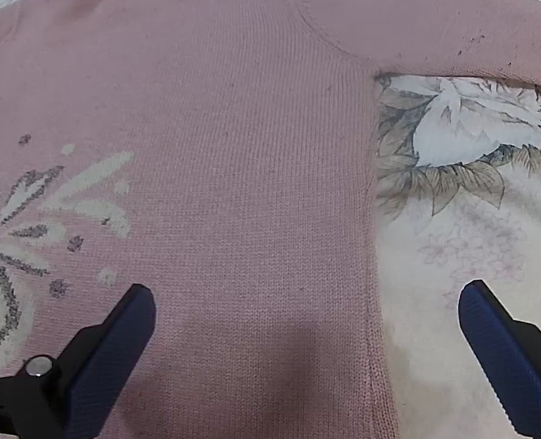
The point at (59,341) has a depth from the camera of 0.199 meters.
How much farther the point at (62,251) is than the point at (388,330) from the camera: 0.030 meters.
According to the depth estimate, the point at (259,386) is 0.187 meters from the camera.
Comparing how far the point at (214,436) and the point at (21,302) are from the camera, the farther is the point at (21,302).
